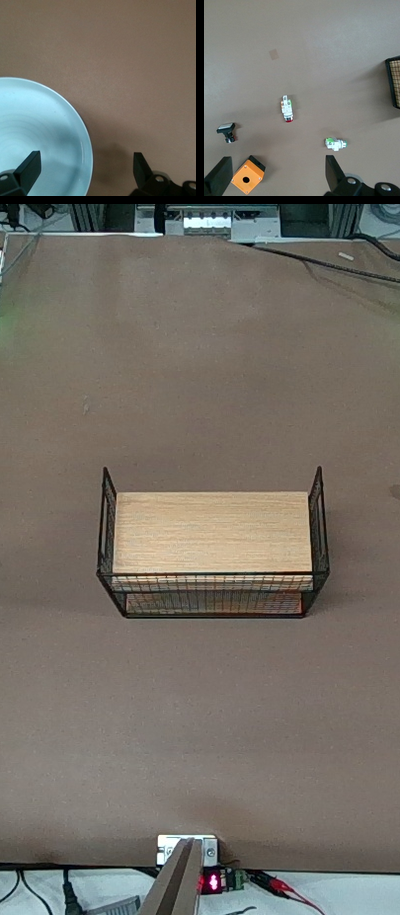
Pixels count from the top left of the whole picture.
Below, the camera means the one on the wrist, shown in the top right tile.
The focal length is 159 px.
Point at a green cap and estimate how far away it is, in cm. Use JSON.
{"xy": [346, 143], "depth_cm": 50.5}
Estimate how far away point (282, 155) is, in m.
0.545
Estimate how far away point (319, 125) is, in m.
0.525
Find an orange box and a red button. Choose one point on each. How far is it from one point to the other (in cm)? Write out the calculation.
Orange box: pixel (248, 175), depth ≈ 48.7 cm
Red button: pixel (287, 109), depth ≈ 48.1 cm
Difference in the image plane ≈ 23.8 cm
Depth difference = 48.7 - 48.1 = 0.6 cm
Straight-line distance = sqrt(difference in the image plane^2 + depth difference^2) = sqrt(23.8^2 + 0.6^2) = 23.8 cm
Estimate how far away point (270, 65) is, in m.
0.497
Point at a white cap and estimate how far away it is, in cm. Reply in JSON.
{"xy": [226, 126], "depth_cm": 50.5}
